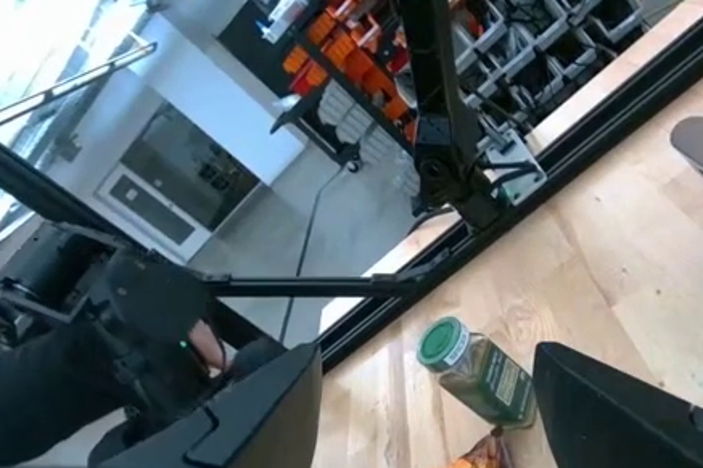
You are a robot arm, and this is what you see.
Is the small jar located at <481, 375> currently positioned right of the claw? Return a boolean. True
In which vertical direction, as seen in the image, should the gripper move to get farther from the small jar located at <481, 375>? Up
